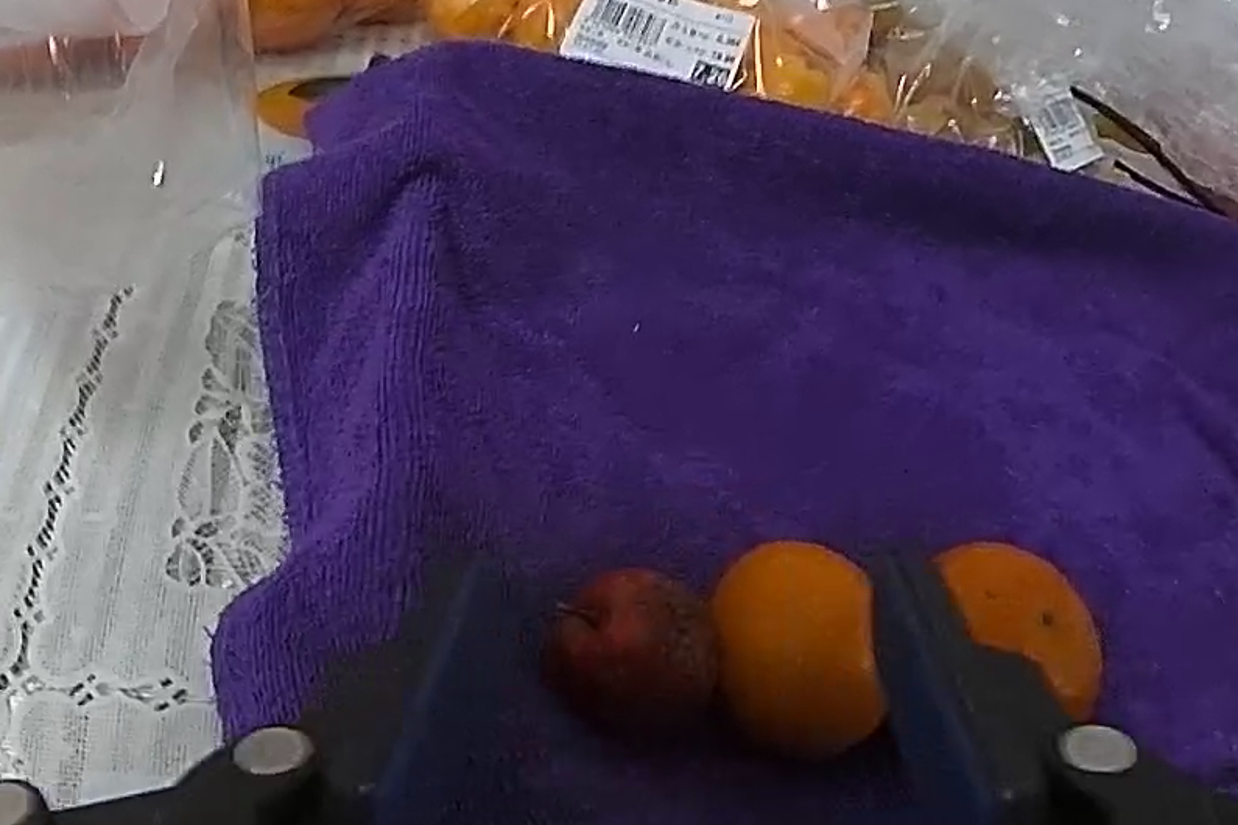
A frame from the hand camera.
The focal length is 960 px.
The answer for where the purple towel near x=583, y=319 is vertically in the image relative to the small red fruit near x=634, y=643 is up.
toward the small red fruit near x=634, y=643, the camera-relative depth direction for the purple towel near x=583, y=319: closer
